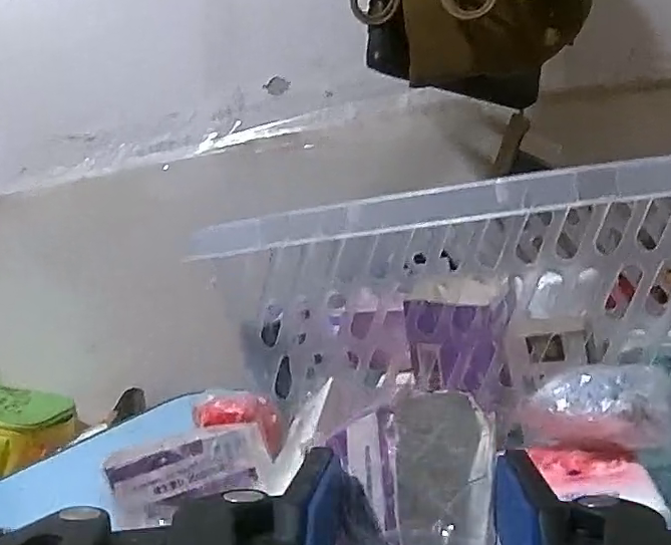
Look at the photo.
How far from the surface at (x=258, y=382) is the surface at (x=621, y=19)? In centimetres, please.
approximately 89.4 cm

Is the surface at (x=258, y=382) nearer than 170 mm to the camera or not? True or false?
false

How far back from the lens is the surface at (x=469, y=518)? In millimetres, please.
approximately 124 mm

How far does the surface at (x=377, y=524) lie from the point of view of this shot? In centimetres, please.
approximately 12.8 cm

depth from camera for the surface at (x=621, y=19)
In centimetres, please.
approximately 100.3 cm

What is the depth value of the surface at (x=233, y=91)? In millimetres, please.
approximately 1106 mm

